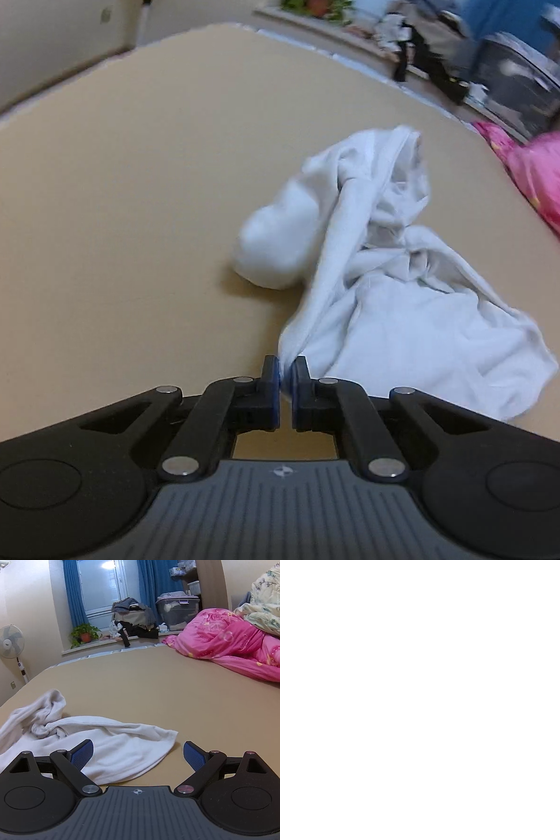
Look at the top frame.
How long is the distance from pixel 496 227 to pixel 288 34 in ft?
5.35

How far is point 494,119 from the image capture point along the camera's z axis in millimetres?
1639

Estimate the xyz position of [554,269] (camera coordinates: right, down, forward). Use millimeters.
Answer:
(725, -28, 722)

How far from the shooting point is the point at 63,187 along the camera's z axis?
361mm

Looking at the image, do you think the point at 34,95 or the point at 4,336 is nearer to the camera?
the point at 4,336

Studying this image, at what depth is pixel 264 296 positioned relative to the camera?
361 mm

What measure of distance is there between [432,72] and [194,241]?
6.452 feet

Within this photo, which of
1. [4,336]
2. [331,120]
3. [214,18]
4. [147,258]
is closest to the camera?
[4,336]

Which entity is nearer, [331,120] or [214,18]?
[331,120]

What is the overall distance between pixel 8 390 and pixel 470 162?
47.10 inches

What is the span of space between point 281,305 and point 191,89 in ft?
1.72

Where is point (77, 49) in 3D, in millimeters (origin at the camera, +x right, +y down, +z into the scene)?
(-1073, -1211, 1319)

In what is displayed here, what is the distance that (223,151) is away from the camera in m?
0.51

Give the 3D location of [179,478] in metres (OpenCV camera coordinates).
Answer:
(-0.020, 0.038, 0.058)

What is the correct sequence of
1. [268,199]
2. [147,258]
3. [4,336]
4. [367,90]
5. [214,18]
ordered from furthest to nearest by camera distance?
[214,18]
[367,90]
[268,199]
[147,258]
[4,336]

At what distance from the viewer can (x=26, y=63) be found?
3.495ft

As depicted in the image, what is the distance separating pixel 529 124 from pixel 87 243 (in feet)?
8.01

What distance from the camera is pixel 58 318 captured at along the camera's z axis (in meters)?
0.27

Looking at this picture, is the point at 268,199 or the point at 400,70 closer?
the point at 268,199

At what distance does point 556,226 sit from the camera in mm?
884

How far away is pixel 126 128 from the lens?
0.48 meters

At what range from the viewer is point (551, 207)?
88.5 centimetres

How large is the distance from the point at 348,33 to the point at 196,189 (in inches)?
74.87
